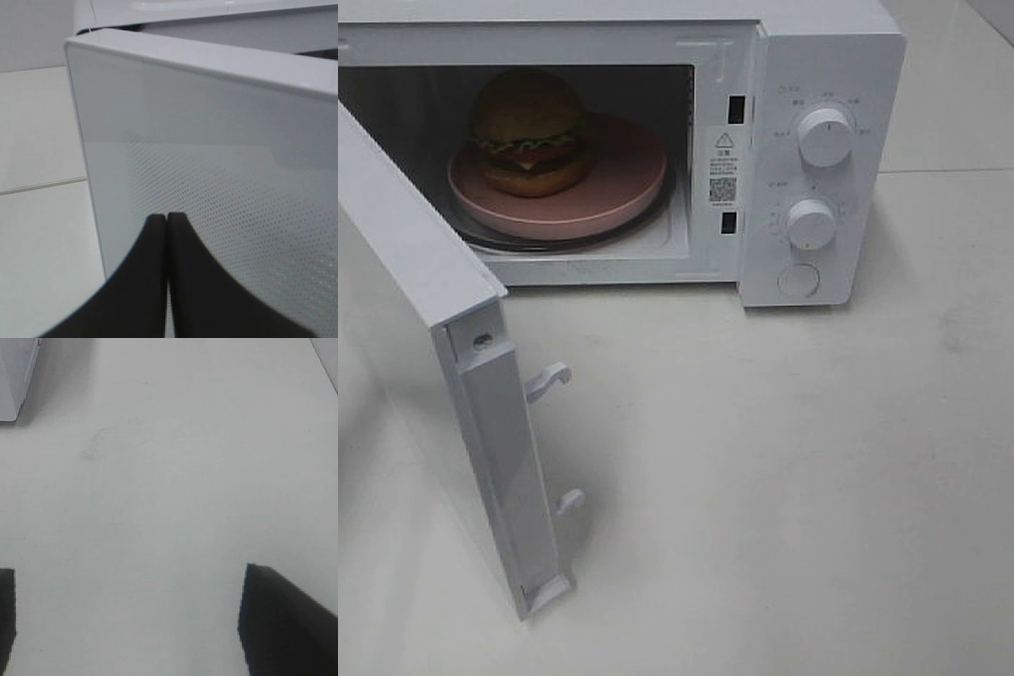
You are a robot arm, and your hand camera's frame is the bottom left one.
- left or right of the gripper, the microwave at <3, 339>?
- Left.
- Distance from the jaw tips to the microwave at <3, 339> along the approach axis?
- 15.4 inches.
